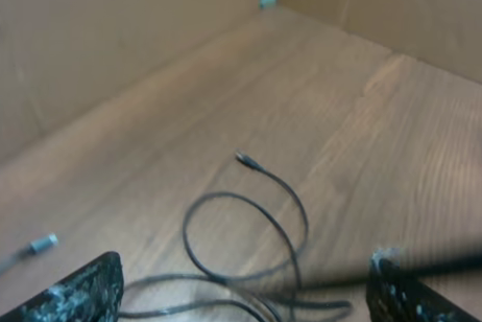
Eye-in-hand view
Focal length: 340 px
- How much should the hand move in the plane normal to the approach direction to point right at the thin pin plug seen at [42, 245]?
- 25.6 cm to the left, 21.2 cm down
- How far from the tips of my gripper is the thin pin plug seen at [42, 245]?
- roughly 41.5 cm
